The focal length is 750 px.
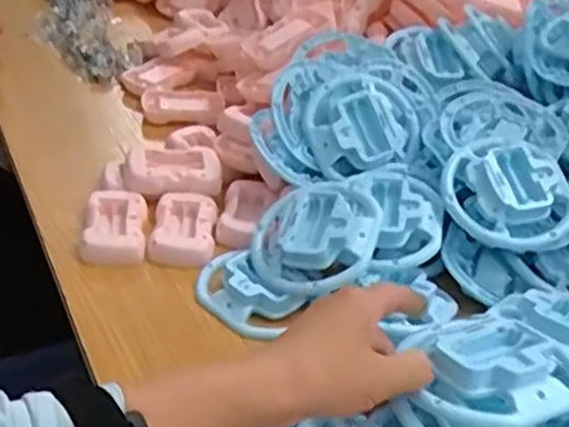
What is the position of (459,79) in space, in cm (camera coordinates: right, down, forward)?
(16.2, -12.4, 72.8)

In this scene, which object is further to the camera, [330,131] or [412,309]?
[330,131]

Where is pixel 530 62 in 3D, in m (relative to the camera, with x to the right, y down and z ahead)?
(0.228, -0.139, 0.730)

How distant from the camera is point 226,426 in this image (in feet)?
1.135

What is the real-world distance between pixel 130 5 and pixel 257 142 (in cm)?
52.8

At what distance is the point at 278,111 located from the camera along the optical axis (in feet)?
2.147

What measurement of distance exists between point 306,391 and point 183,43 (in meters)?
0.627

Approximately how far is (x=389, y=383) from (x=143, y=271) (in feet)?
0.870

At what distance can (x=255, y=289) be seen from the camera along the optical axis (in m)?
0.558

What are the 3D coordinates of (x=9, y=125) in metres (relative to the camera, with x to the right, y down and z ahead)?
(-0.296, -0.094, 0.798)

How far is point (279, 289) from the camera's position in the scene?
569 mm

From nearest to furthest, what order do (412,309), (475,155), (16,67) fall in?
(412,309) → (475,155) → (16,67)

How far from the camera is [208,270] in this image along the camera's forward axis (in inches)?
23.68

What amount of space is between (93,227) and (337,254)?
19.6 cm

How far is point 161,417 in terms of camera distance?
1.082ft

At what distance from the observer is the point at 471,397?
398 millimetres

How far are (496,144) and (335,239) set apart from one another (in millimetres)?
162

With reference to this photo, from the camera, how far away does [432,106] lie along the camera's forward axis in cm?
69.4

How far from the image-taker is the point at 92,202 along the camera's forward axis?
63.4cm

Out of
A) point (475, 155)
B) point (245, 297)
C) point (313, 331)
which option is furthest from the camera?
point (475, 155)

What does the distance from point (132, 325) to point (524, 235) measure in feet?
1.016

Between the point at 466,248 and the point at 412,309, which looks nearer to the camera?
the point at 412,309

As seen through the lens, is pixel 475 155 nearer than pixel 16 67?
Yes
